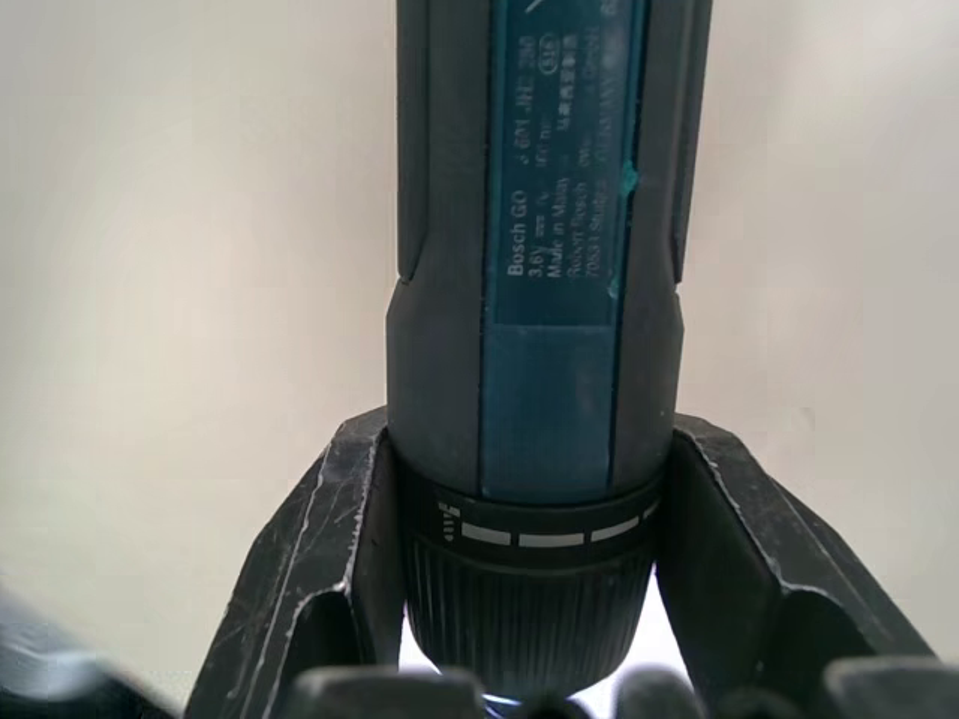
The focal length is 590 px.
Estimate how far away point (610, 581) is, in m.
0.08
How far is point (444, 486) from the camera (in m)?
0.07
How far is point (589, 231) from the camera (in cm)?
6.2
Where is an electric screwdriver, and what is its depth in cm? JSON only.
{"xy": [547, 113], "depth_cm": 5.9}
